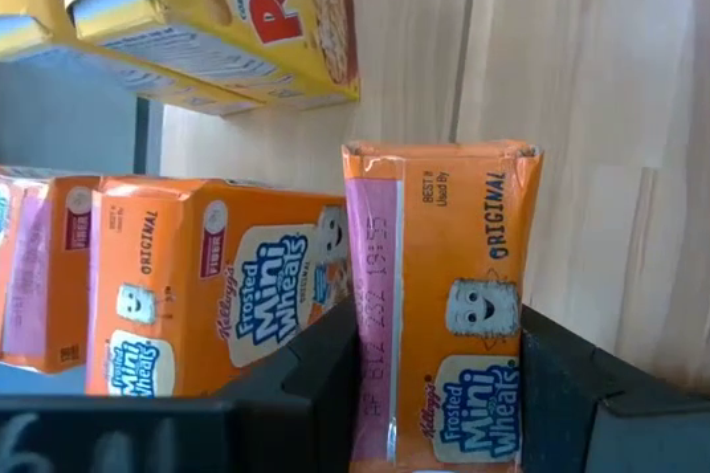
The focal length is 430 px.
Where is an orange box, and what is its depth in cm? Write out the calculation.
Pixel: (443, 301)
Edge pixels: (356, 306), (522, 306)
Apparent span = 522 - 356 = 166 px
Actual span ≈ 3.1 cm
Distance from the camera = focal length * actual span / apparent span = 430 * 3.1 / 166 = 8.0 cm
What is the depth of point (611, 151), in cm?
31.5
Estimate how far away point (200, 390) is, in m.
0.106
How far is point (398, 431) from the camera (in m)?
0.080
